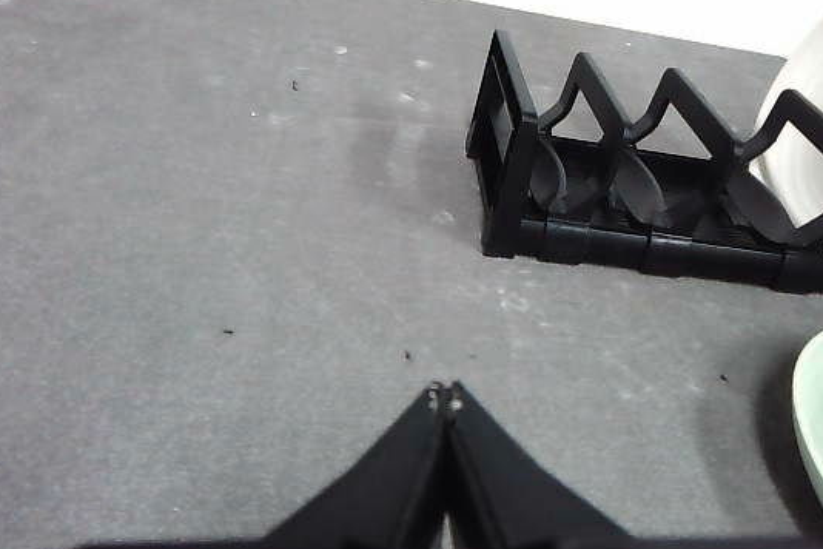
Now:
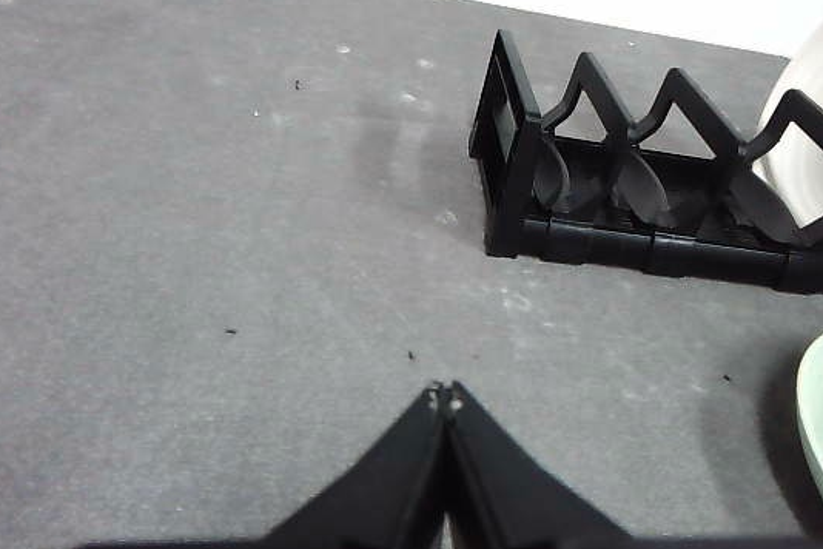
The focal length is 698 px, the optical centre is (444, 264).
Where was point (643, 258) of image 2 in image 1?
[640, 258]
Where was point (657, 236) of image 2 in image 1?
[654, 236]
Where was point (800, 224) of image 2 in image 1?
[796, 224]
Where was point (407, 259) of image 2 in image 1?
[404, 260]
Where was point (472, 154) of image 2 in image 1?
[469, 155]
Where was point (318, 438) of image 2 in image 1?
[315, 438]
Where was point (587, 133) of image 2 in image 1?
[584, 133]
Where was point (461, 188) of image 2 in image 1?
[459, 189]
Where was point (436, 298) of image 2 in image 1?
[434, 298]
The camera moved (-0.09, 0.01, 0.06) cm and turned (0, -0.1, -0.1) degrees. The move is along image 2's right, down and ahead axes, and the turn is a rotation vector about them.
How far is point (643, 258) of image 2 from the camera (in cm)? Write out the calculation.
Match in image 1: (640, 258)
Lens distortion: small
Corrected for the turn = (640, 258) rotated by (0, 0.1, 0.1) degrees = (641, 258)
Shift in x = 641 - 643 = -2 px, too small to triangulate
Depth by eye: about 37.3 cm
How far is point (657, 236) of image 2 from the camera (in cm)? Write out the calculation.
Match in image 1: (654, 236)
Lens distortion: small
Corrected for the turn = (654, 236) rotated by (0, 0.1, 0.1) degrees = (655, 236)
Shift in x = 655 - 657 = -2 px, too small to triangulate
Depth by eye: about 36.7 cm
